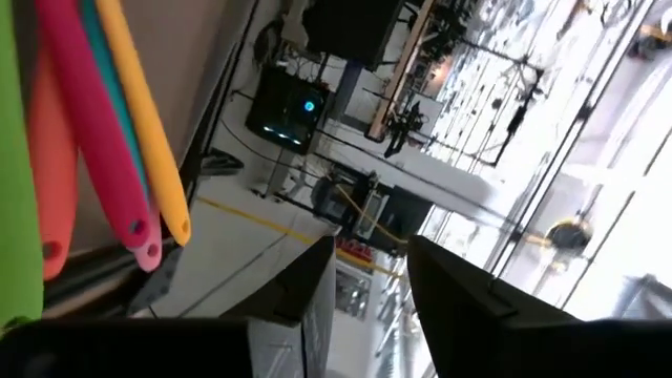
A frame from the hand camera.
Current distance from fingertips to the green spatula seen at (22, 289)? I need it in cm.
11.6 cm
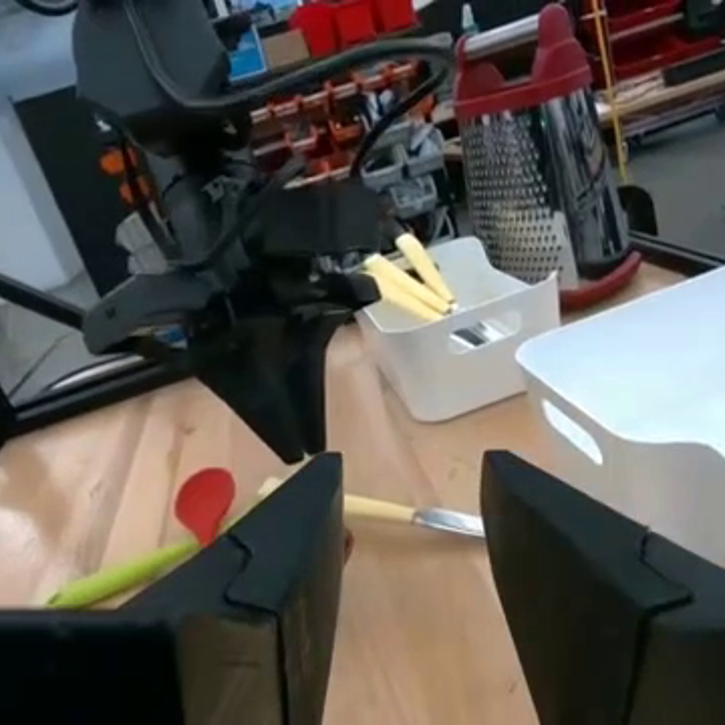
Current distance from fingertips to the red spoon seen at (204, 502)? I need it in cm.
36.0 cm
